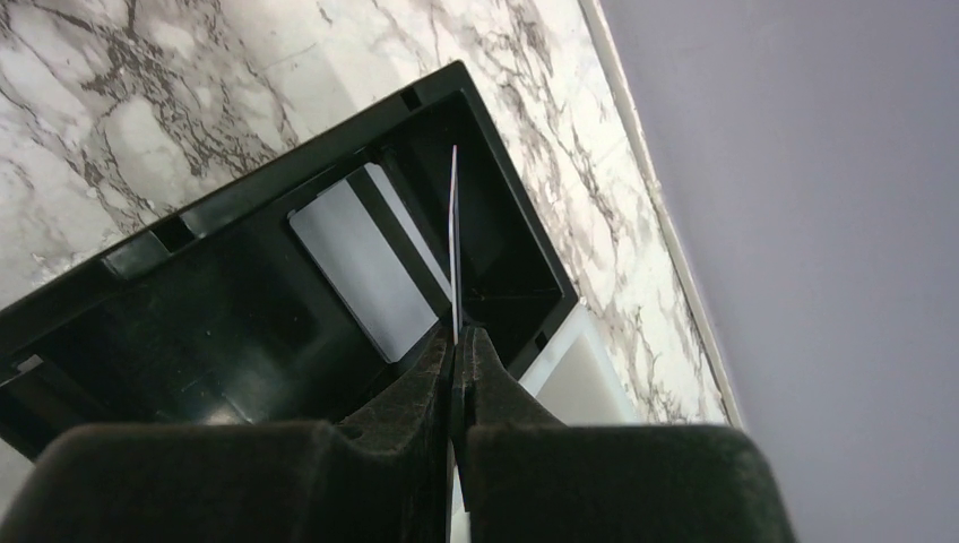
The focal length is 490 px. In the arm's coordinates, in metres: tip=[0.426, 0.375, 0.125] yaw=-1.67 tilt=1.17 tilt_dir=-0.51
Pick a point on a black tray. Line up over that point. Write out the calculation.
Black tray: at (195, 328)
Going straight down, the gripper lands at: (313, 337)
Offset right in the image ≈ -0.049 m
Offset up in the image ≈ 0.003 m
Image right, in the arm's axes = (cos(yaw), sin(yaw)) = (cos(-1.67), sin(-1.67)) = (-0.099, -0.995)
Image up, in the arm's axes = (-sin(yaw), cos(yaw)) = (0.995, -0.099)
Move = offset right · image right + offset up · image up = -0.049 · (-0.099, -0.995) + 0.003 · (0.995, -0.099) = (0.008, 0.048) m
Target = tip + move = (0.426, 0.375) + (0.008, 0.048) = (0.434, 0.423) m
Distance to move = √(0.008² + 0.048²) = 0.049 m
Lined up to begin with (within 0.02 m)? 0.049 ≥ 0.02, so no
